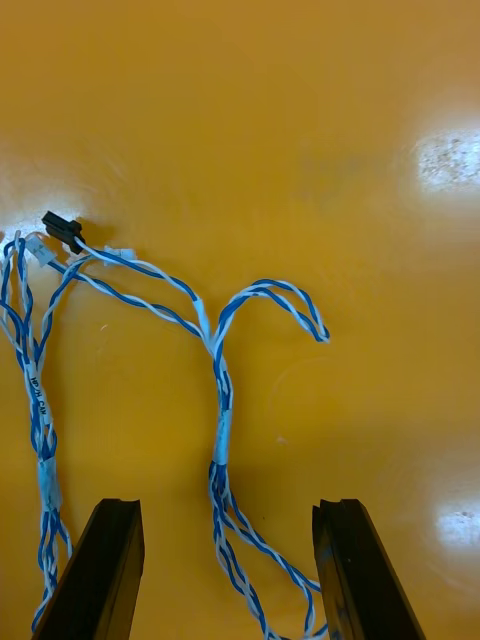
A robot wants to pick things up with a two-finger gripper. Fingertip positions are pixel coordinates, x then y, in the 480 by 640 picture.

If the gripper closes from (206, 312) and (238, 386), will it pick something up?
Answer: No

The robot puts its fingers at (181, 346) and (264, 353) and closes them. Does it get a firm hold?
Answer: Yes

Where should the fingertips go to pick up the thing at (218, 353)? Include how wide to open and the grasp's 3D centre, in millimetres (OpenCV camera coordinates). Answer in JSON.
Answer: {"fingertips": [[177, 346], [266, 355]], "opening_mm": 27, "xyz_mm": [-3, 10, 120]}

